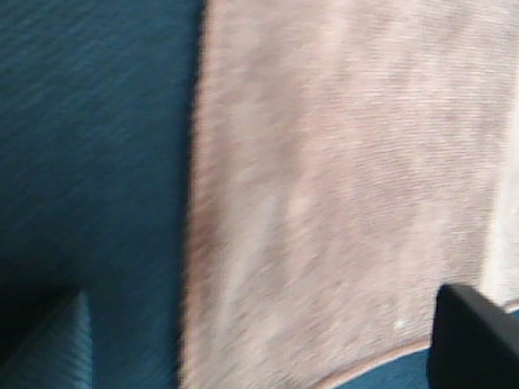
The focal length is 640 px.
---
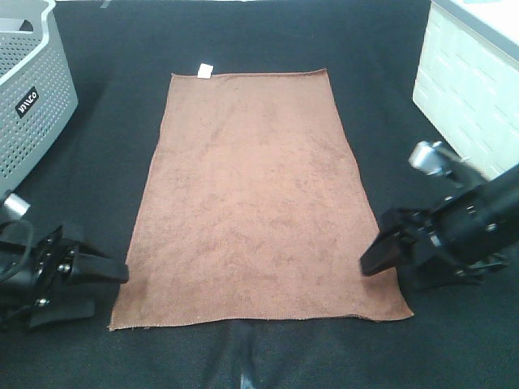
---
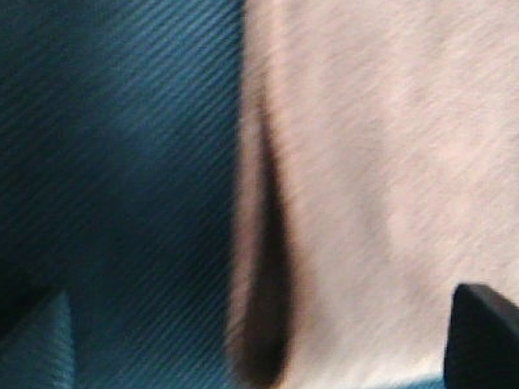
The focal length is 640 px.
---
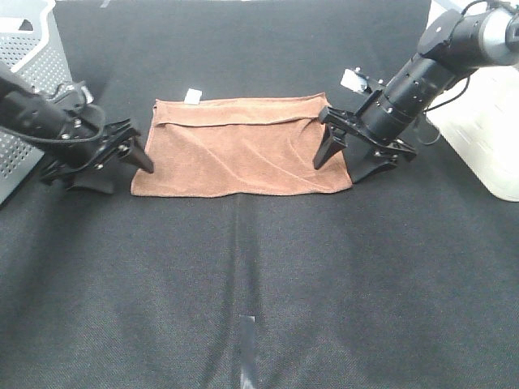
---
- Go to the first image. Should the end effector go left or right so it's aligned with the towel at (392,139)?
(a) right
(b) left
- a
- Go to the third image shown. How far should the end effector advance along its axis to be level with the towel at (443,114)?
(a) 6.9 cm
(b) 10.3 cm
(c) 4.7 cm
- c
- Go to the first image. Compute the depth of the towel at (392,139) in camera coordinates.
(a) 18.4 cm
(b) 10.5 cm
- a
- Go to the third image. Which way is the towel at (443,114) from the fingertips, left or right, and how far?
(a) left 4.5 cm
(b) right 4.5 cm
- b
